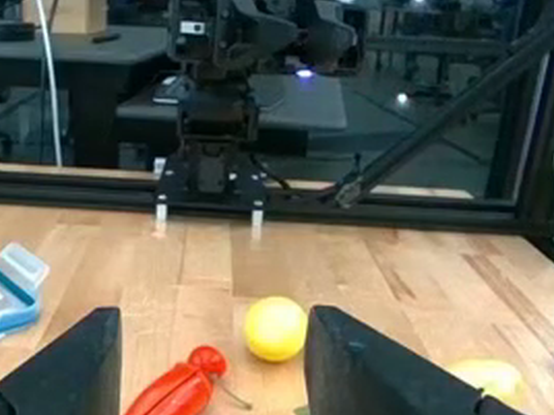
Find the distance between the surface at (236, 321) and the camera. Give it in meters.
0.529 m.
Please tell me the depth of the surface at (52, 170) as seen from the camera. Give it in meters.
0.868 m from the camera.
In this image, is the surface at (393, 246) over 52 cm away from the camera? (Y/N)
Y
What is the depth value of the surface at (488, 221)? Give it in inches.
About 31.7 in from the camera.
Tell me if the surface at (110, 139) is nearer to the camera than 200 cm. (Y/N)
Y
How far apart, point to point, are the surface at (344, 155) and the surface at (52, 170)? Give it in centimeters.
Roughly 46.3 cm in a straight line.
